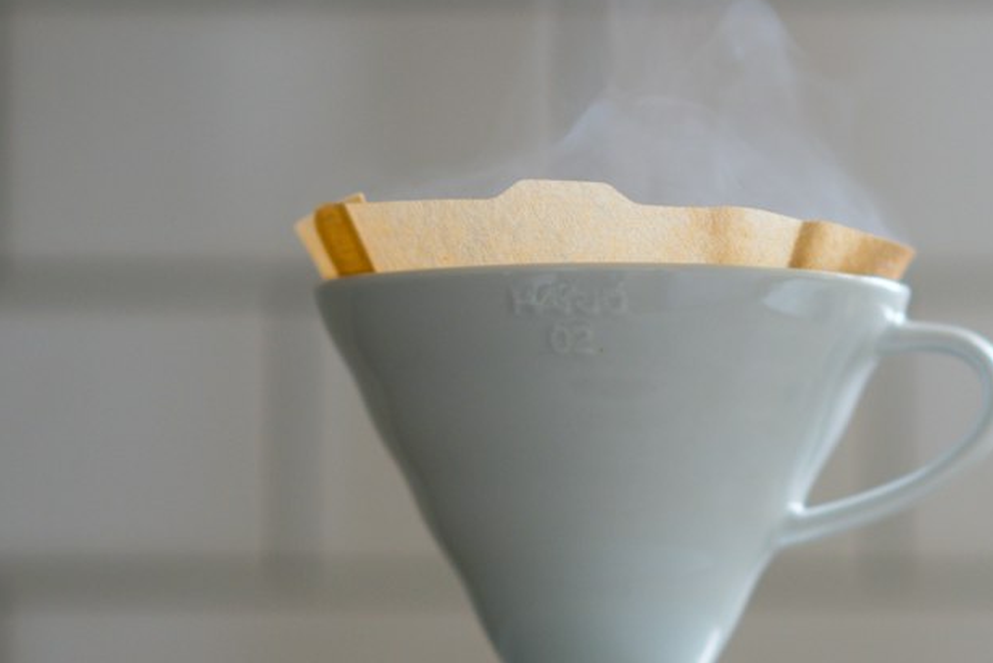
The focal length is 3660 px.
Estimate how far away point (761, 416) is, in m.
0.72
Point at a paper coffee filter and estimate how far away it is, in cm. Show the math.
Location: (579, 233)
Edges: (299, 228), (911, 252)
Size in pixels = √((911 − 299)² + (252 − 228)²) = 612 px
Real size ≈ 12.0 cm
Depth = focal length × real size / size in pixels = 3660 × 12.0 / 612 = 71.8 cm
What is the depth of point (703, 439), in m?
0.72
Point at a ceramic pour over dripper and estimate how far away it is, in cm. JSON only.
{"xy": [629, 449], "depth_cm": 71.3}
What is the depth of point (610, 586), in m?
0.72
